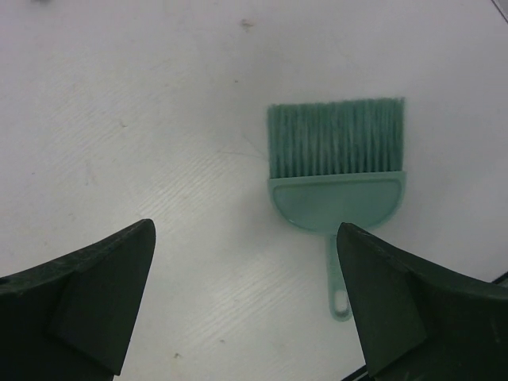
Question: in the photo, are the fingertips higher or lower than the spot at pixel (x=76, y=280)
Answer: Higher

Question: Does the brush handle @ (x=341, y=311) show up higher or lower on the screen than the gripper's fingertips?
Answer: Lower

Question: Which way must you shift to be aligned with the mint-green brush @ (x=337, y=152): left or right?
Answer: Right

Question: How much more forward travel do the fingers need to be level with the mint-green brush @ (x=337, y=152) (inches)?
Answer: 4.8in

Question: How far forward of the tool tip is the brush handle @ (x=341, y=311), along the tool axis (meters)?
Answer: 0.016m

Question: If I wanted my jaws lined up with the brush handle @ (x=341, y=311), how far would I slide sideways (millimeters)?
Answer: 84mm to the right

